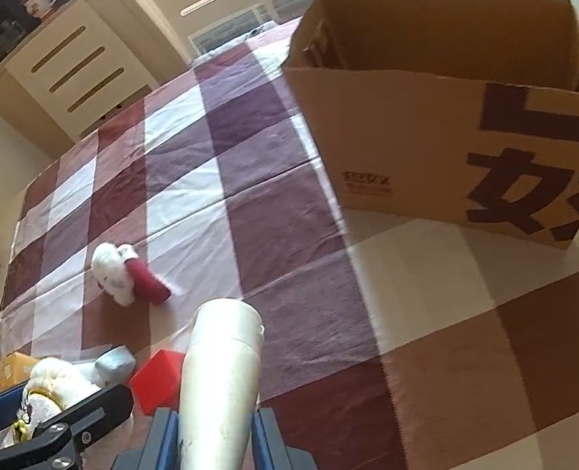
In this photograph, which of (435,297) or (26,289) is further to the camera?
(26,289)

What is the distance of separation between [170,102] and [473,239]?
1.674 ft

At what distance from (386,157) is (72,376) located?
0.833 feet

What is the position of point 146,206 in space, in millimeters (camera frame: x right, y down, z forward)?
(-183, -42, 472)

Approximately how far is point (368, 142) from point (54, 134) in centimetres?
139.3

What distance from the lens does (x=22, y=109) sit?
43.99 inches

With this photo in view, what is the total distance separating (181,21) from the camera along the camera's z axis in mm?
1248

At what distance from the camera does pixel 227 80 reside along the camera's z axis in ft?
1.87

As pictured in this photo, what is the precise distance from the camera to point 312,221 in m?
0.37

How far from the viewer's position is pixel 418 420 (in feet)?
0.81

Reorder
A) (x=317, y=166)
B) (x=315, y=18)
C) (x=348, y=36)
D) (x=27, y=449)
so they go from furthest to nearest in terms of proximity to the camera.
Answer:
1. (x=317, y=166)
2. (x=348, y=36)
3. (x=315, y=18)
4. (x=27, y=449)

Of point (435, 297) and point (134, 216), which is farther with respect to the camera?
point (134, 216)

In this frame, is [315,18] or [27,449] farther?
[315,18]

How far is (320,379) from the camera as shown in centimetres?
28.7

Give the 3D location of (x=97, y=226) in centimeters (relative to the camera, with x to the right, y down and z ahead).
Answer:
(-26.7, -2.0, 49.2)

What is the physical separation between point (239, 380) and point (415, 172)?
22.4cm

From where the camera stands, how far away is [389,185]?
1.019ft

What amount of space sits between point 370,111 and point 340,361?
0.19 meters

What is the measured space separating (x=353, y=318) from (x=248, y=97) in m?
0.36

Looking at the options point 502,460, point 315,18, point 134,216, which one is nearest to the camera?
point 502,460

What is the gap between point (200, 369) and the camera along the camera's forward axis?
0.11 m

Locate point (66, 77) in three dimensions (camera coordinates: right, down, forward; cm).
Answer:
(-70.5, -58.1, 106.4)

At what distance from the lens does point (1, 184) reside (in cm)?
101.8
